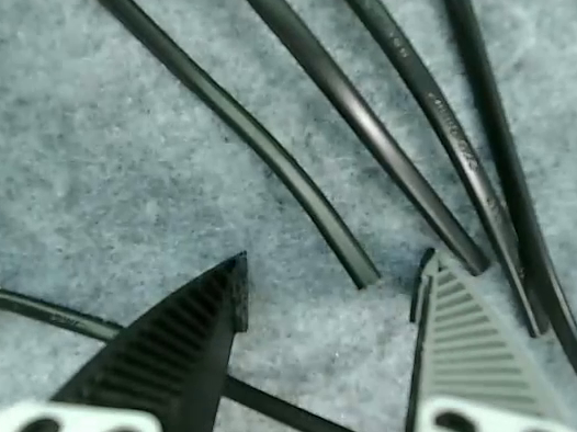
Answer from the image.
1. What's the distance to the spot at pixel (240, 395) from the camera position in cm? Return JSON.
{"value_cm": 14.6}
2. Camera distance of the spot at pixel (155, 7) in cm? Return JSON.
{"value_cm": 11.8}
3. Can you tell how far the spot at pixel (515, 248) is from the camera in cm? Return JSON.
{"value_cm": 12.9}
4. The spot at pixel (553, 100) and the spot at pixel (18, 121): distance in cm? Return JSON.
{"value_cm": 13.5}
